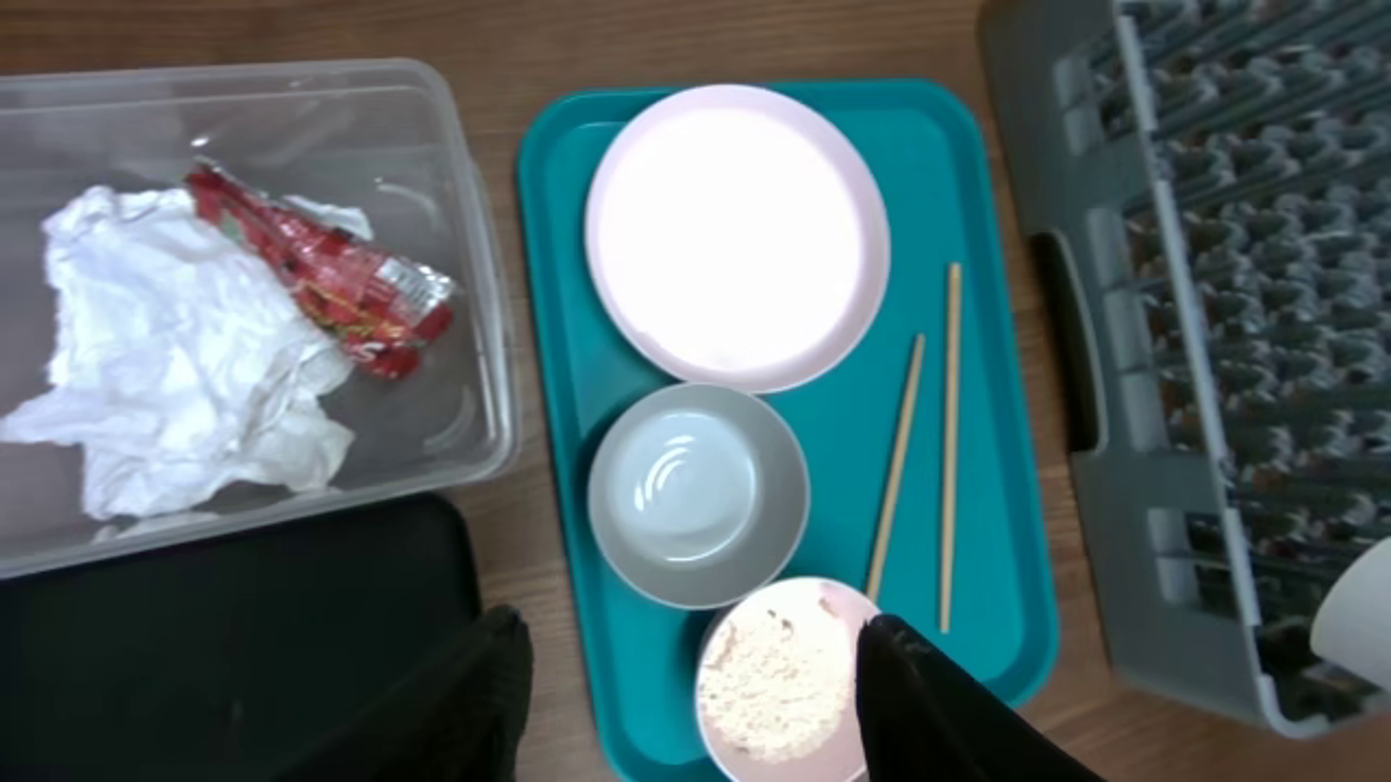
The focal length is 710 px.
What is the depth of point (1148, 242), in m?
0.41
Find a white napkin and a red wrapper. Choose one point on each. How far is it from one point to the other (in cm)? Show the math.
White napkin: pixel (196, 368), depth ~ 34.5 cm
Red wrapper: pixel (364, 292), depth ~ 36.5 cm
Gap in the image plane ~ 8.4 cm
Depth gap = 36.5 - 34.5 = 2.0 cm
Distance = sqrt(gap in the image plane**2 + depth gap**2) = sqrt(8.4**2 + 2.0**2) = 8.6 cm
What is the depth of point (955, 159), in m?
0.48
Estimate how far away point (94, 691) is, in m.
0.35
